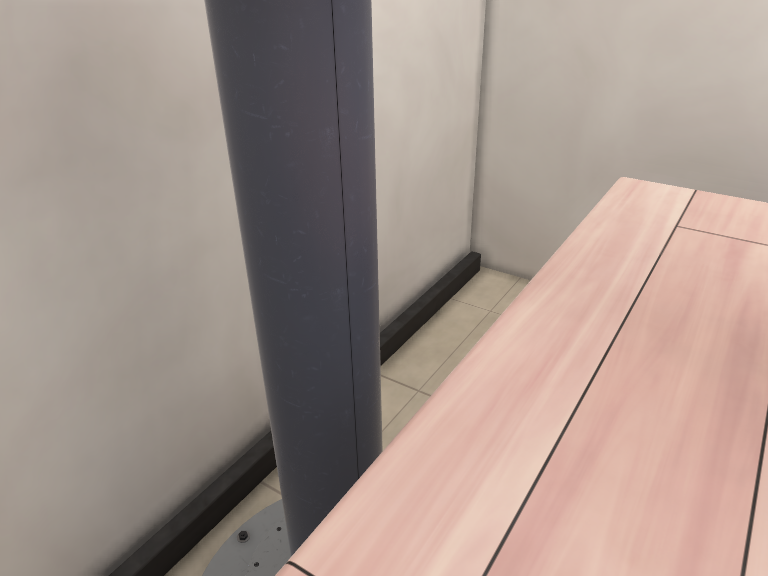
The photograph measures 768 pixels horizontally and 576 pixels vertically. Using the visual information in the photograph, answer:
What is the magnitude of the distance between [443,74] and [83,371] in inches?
46.67

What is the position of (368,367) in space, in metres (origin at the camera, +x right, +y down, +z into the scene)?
(-0.018, 0.095, 0.714)

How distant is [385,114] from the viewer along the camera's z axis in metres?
1.454

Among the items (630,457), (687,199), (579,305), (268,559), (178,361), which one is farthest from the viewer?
(178,361)

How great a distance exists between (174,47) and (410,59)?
0.711 metres

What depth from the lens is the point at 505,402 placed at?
1.614ft

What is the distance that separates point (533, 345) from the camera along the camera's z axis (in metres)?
0.558

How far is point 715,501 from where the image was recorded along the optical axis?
1.329 ft

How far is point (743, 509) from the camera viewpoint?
39.9 centimetres

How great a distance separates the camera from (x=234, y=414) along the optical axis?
4.207 ft

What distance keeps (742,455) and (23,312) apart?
0.862m

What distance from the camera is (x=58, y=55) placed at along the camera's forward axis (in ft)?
2.547

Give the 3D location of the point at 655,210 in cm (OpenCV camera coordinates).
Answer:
(36.8, -10.5, 81.2)

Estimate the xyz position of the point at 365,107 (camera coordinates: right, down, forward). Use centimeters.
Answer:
(-1.7, -17.0, 56.5)

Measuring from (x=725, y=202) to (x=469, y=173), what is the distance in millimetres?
1180

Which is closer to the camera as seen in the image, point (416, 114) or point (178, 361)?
point (178, 361)

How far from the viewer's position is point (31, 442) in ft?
2.940

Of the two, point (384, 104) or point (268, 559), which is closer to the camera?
point (268, 559)

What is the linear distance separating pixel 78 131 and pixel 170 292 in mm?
315

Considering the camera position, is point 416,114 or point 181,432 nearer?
point 181,432

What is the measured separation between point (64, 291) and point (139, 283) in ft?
0.415

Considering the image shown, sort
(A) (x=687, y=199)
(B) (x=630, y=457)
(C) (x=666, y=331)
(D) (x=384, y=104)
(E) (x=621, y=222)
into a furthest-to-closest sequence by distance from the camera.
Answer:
1. (D) (x=384, y=104)
2. (A) (x=687, y=199)
3. (E) (x=621, y=222)
4. (C) (x=666, y=331)
5. (B) (x=630, y=457)

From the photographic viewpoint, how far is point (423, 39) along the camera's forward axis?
150.6 centimetres
